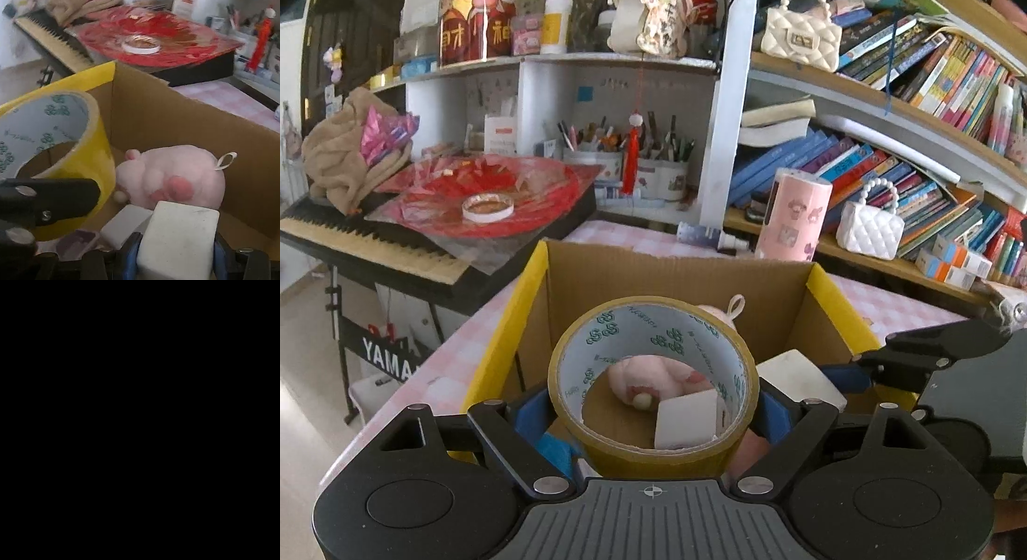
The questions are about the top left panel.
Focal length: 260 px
farther from viewpoint the white cube at column 176, row 245 vs the pink plush toy at column 173, row 177 - The pink plush toy
distance between the pink plush toy at column 173, row 177 and the white cube at column 176, row 245 - 10.2cm
distant one of the box at column 219, row 131, the point at column 187, row 67 - The point at column 187, row 67
depth separation the point at column 188, row 76 to the point at column 14, row 11 - 146.5cm
depth at the point at column 114, row 143 - 34.7cm
sensor-to-point at column 212, row 126 distance - 23.5cm
depth reading for the point at column 187, row 1 - 72.7cm
sensor-to-point at column 117, row 277 distance - 8.6cm
